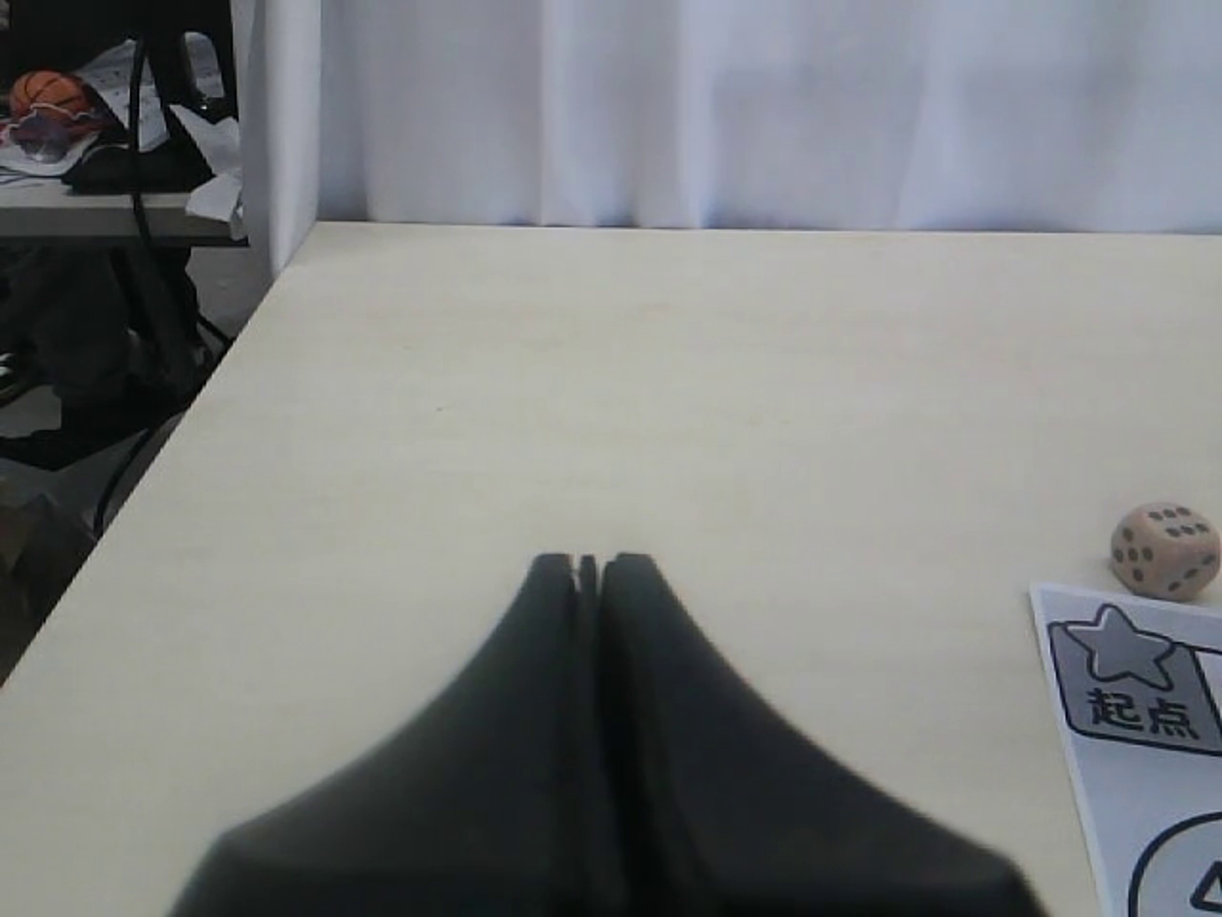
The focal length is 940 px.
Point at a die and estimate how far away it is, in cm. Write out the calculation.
Position in the image: (1165, 551)
Opposite edges: (1165, 503), (1165, 598)
Apparent size = 598 − 503 = 95 px
True size ≈ 3.7 cm
Depth = focal length × true size / apparent size = 940 × 3.7 / 95 = 36.6 cm
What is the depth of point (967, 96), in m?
0.626
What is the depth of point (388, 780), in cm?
6.5
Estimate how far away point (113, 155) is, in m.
0.818
